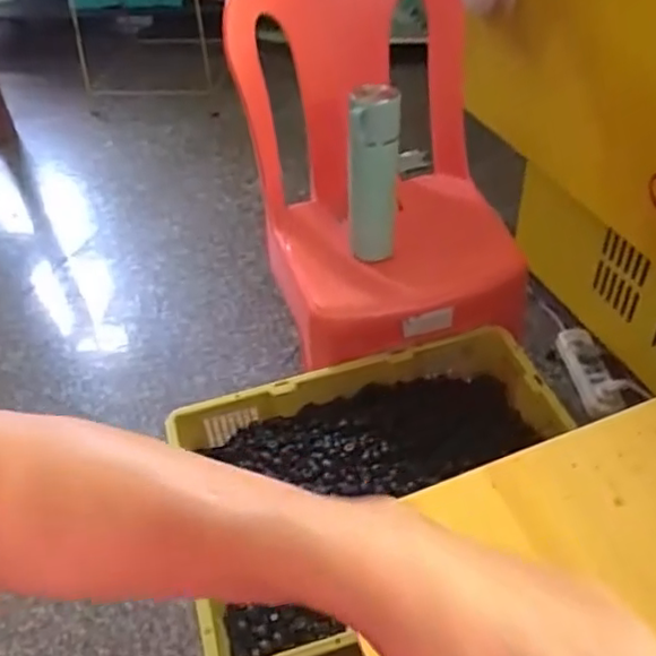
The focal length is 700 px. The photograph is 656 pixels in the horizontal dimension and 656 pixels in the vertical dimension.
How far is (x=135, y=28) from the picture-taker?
2.270m

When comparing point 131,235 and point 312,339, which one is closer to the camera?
point 312,339

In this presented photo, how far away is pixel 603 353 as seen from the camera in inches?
45.56

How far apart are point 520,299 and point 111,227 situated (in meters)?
0.954

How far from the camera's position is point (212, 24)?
2187 millimetres

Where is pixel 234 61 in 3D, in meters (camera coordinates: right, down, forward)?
(-0.143, -0.407, 1.065)

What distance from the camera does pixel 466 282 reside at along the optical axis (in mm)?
930

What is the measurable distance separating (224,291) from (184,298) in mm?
83

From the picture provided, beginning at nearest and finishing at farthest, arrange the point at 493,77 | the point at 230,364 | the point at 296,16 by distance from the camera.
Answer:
the point at 296,16 → the point at 493,77 → the point at 230,364

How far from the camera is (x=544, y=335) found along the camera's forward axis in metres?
1.243

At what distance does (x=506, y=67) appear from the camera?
112.0cm

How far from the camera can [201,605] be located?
703mm

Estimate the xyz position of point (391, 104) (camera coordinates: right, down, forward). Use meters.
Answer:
(0.080, -0.279, 0.870)

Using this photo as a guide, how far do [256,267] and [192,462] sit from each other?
3.780 feet

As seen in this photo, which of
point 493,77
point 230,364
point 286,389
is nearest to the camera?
point 286,389

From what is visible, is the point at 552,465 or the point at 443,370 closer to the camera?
the point at 552,465

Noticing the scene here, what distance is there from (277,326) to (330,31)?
0.539 meters

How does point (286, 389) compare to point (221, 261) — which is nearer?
point (286, 389)

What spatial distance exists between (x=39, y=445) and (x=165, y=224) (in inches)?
52.43

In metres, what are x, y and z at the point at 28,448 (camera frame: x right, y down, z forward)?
(-0.134, 0.054, 0.313)

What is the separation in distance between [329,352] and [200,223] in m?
0.743

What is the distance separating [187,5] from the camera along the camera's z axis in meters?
1.986

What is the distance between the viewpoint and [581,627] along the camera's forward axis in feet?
0.747
